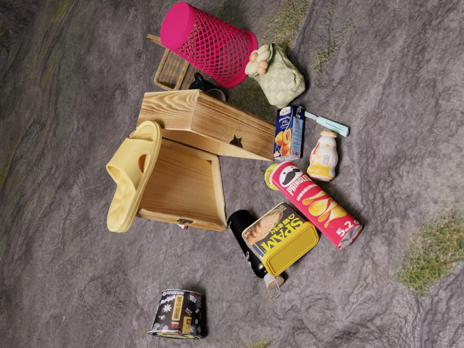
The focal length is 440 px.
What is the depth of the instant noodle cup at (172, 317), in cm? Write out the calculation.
Opposite edges: (147, 332), (201, 332)
Physical size across the view ≈ 14.0 cm
Apparent size = 201 - 147 = 54 px
Depth = focal length · physical size / apparent size = 440 · 14.0 / 54 = 114.1 cm
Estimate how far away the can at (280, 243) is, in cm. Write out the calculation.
Opposite edges: (261, 262), (312, 223)
Physical size across the view ≈ 14.1 cm
Apparent size = √((312 - 261)² + (262 - 223)²) = 64 px
Depth = focal length · physical size / apparent size = 440 · 14.1 / 64 = 96.9 cm
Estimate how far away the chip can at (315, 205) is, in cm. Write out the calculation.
Opposite edges: (275, 166), (354, 240)
Physical size across the view ≈ 23.1 cm
Apparent size = √((354 - 275)² + (240 - 166)²) = 108 px
Depth = focal length · physical size / apparent size = 440 · 23.1 / 108 = 94.1 cm
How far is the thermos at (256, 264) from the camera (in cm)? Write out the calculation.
Opposite edges: (235, 212), (279, 292)
Physical size across the view ≈ 21.8 cm
Apparent size = √((279 - 235)² + (292 - 212)²) = 91 px
Depth = focal length · physical size / apparent size = 440 · 21.8 / 91 = 105.4 cm
